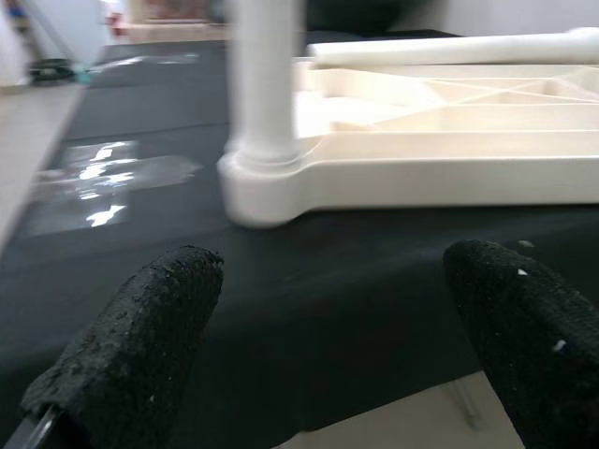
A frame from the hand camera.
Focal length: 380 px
From the look of it, the spot at (84, 224) is 220mm from the camera.
Looking at the spot at (92, 144) and the spot at (144, 219), what sits nearer the lens is the spot at (144, 219).
Between the spot at (92, 144) and the spot at (362, 171), the distance is 236mm.
The spot at (118, 313) lies at roughly 63mm from the camera.
The depth of the spot at (549, 77) minus the depth of the spot at (331, 308) comes out to 185mm.
The spot at (362, 171) appears at a camera distance of 215mm.
